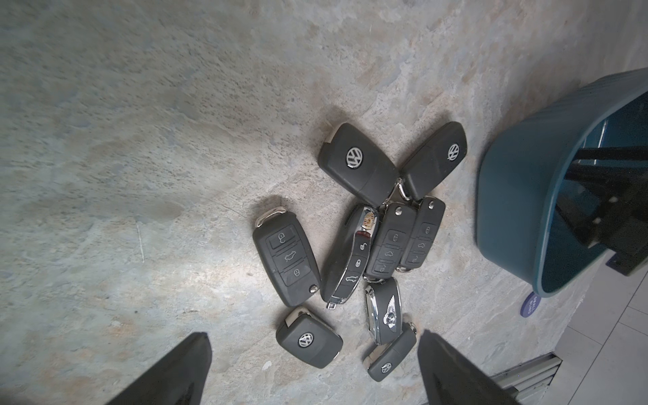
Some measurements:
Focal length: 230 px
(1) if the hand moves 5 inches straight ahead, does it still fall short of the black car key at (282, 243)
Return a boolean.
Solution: false
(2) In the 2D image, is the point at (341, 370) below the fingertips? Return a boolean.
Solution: true
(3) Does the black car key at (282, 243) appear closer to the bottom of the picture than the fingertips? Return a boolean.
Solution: false
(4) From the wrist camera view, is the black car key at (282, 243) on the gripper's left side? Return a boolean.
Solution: true
